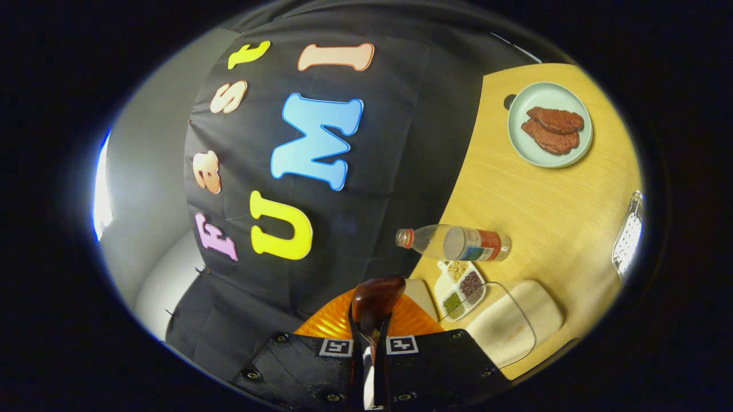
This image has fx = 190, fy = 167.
nearer to lens (point (x=495, y=317) / the divided dish): point (x=495, y=317)
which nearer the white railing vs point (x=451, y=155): Not visible
point-to-point distance the bottle at (x=458, y=242)–point (x=518, y=244) (cm): 14
